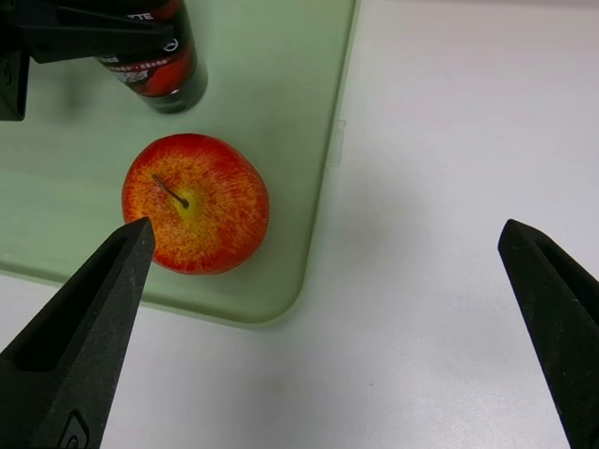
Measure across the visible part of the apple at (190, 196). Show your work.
Real size ≈ 7.8 cm
Edge pixels: (152, 142), (239, 264)
Apparent size = sqrt((239 - 152)^2 + (264 - 142)^2) = 150 px
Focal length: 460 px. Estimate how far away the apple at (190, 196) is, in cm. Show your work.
Distance = focal length * real size / apparent size = 460 * 7.8 / 150 = 23.9 cm
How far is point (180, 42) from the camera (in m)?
0.247
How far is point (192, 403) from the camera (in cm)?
29.0
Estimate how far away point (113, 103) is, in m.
0.321
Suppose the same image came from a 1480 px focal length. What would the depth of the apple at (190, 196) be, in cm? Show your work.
Distance = focal length * real size / apparent size = 1480 * 7.8 / 150 = 77.0 cm
